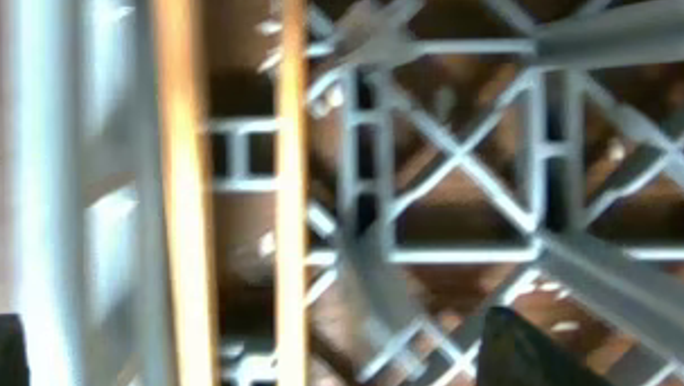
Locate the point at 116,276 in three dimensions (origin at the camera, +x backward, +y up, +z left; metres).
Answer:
(-0.139, -0.016, 0.044)

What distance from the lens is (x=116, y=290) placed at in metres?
0.139

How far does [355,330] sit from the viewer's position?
0.218 meters

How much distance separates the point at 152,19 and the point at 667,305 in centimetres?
11.2

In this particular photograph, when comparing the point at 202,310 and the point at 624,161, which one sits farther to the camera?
the point at 624,161

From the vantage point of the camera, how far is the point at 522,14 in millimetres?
194

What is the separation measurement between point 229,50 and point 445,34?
59 mm

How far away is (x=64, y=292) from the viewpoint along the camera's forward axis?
114 millimetres

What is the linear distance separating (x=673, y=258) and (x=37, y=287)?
16.7 centimetres

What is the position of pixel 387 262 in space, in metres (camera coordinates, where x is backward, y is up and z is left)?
(-0.197, -0.018, -0.011)

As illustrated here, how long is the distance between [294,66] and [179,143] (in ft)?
0.153

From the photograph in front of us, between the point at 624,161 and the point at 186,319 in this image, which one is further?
the point at 624,161

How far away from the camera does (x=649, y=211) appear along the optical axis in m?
0.206

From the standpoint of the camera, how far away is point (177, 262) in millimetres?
162

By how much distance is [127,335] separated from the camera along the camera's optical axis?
0.145m

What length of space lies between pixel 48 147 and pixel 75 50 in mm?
16

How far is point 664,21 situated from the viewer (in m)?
0.132

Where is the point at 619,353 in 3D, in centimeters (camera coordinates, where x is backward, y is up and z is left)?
(-21.7, -4.3, -7.5)

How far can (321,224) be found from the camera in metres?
0.199

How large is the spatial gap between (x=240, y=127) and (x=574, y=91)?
8.7cm
